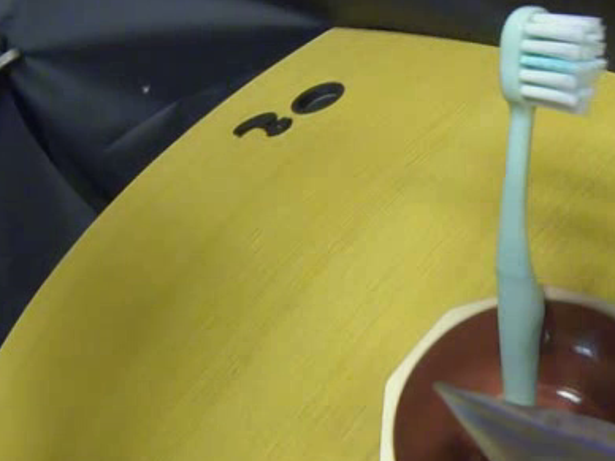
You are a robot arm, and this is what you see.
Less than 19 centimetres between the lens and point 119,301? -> nope
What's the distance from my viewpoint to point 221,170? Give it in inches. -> Roughly 20.4 inches from the viewpoint.
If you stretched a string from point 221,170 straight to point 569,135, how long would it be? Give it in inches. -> It's about 13.0 inches.
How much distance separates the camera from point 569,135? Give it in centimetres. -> The depth is 35.0 centimetres.
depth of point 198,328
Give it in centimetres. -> Roughly 37.0 centimetres from the viewpoint.
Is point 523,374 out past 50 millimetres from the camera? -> yep
